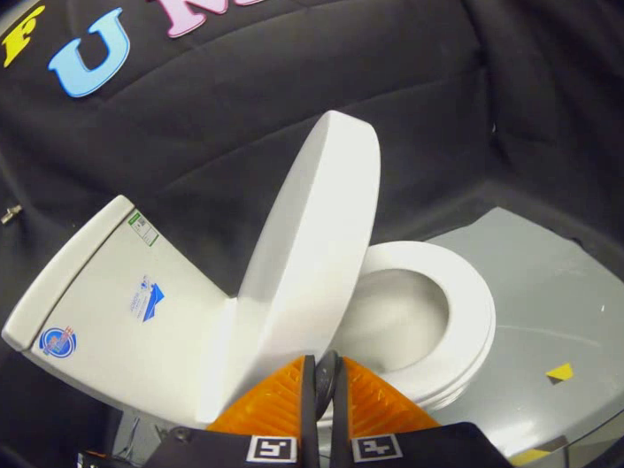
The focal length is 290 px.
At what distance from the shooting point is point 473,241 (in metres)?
0.772

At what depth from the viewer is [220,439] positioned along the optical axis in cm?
6.3

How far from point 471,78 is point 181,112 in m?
0.816

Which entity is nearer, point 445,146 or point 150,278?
point 150,278

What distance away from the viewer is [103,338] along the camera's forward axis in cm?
26.4

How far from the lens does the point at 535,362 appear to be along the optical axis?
40.1cm

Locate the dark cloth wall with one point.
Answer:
(527, 92)

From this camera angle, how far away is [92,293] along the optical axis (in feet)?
0.934

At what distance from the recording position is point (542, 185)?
66.9 centimetres

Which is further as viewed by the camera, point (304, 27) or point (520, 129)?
point (520, 129)

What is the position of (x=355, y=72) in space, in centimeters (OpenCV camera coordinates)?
(10.5, -47.3, 62.7)

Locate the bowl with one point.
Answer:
(394, 318)

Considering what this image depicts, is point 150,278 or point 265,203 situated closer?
point 150,278

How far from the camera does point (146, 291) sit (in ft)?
1.205

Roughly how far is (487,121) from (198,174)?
2.892 feet

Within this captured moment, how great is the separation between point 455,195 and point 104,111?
114.6 cm

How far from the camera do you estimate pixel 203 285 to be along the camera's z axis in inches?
18.32

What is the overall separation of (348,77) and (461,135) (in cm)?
38.8

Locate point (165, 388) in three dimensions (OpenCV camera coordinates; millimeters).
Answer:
(-195, 229, 293)
